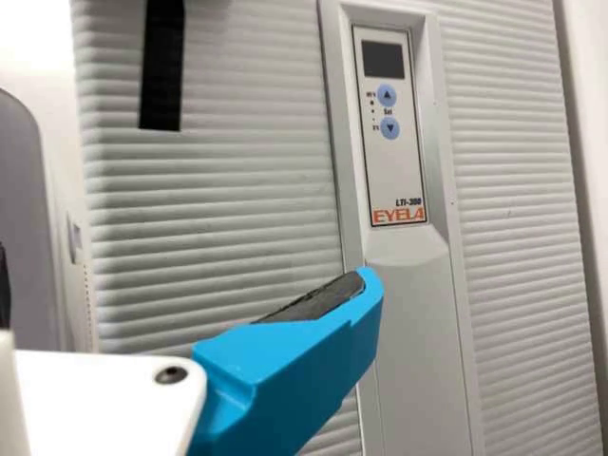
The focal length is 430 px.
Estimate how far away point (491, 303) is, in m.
0.19
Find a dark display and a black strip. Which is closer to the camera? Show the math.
Dark display: pixel (385, 59), depth: about 18.4 cm
Black strip: pixel (161, 70), depth: about 15.4 cm
Compare the depths: 15.4 < 18.4
Closer: black strip
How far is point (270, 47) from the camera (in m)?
0.17
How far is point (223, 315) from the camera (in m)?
0.16
